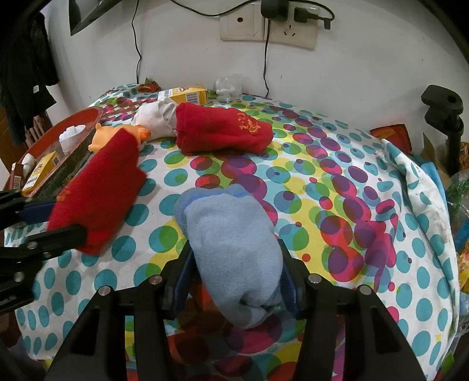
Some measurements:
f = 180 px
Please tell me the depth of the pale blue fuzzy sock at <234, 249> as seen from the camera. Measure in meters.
0.089 m
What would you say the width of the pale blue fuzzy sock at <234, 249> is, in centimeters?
4.8 cm
